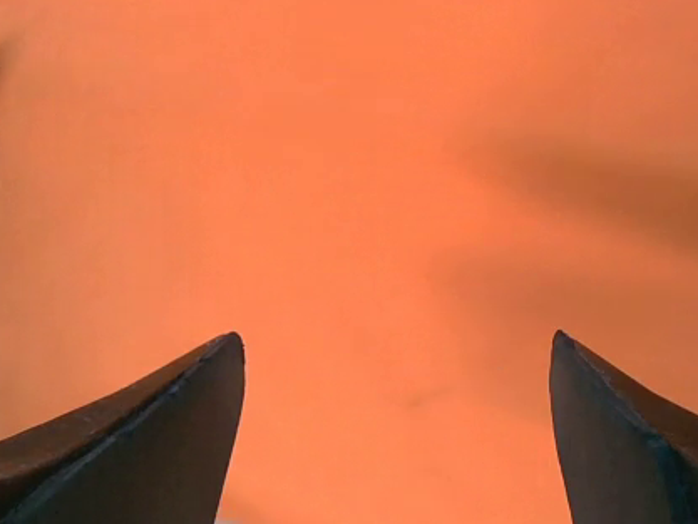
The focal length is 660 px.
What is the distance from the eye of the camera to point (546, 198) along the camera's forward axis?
0.200 metres

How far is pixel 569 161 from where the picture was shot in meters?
0.193

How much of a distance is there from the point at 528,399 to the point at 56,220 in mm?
212

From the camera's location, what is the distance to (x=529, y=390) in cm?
22.7

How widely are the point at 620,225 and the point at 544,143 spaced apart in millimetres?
34

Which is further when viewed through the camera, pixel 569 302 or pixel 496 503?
pixel 496 503

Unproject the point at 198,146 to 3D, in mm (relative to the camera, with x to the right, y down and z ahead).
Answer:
(-55, -43, 250)

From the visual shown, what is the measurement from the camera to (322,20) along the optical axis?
21.2 centimetres

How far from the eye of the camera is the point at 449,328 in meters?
0.232

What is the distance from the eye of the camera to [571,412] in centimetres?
12.2

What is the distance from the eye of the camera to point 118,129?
0.865ft

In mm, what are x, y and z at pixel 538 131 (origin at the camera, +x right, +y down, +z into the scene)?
(57, -39, 194)

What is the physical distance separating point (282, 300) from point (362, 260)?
0.041m

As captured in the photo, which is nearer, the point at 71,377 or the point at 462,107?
the point at 462,107

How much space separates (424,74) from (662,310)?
0.343 ft

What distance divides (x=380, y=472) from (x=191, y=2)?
7.55 inches

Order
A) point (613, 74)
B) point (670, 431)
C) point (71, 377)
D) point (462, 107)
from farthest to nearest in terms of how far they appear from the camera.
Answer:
point (71, 377)
point (462, 107)
point (613, 74)
point (670, 431)

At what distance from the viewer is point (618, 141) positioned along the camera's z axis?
185mm

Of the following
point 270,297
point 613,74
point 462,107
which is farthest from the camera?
point 270,297

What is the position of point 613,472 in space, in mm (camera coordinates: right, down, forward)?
(39, 32, 94)

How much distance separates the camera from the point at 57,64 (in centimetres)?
26.5

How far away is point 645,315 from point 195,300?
176 mm
